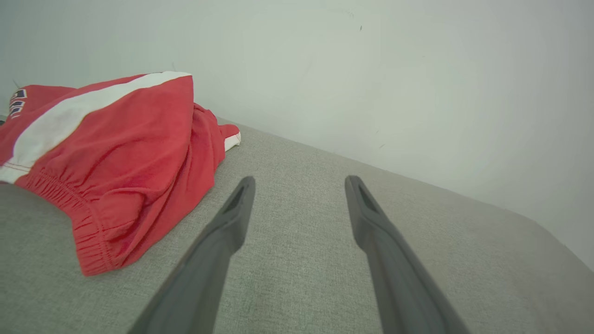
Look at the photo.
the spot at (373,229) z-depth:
8.0 cm
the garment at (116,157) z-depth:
20.8 cm
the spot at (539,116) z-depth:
59.4 cm
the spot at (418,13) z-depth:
49.0 cm
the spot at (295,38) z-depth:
52.5 cm
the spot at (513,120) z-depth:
60.2 cm
